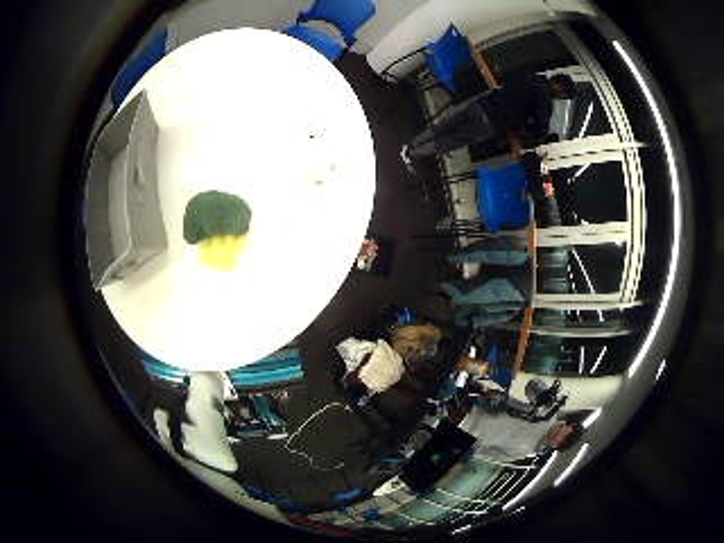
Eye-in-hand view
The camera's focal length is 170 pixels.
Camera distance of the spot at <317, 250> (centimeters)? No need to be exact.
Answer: Approximately 41 cm
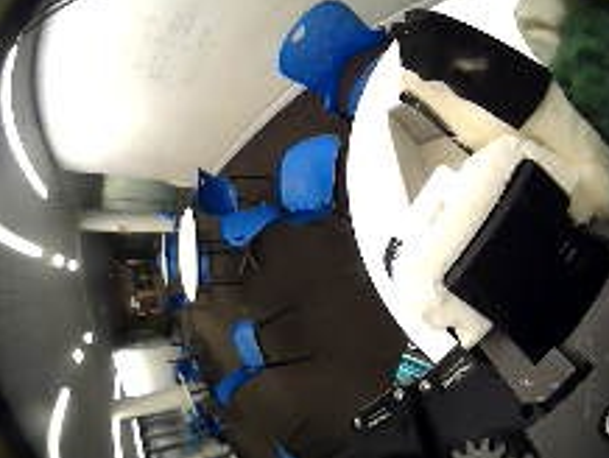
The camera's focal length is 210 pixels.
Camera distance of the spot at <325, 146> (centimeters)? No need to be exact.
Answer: Approximately 105 cm
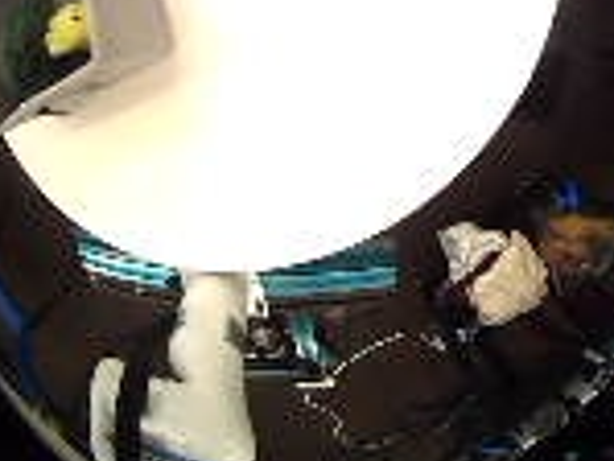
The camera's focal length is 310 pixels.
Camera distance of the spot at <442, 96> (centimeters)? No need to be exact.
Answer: Approximately 35 cm
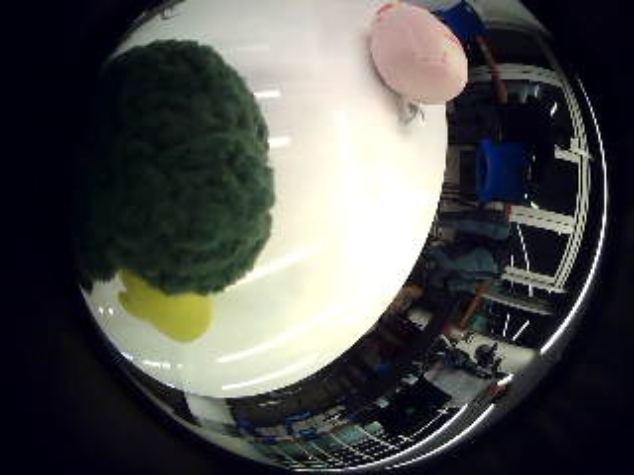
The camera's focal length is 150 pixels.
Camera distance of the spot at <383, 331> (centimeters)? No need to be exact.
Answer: Approximately 99 cm
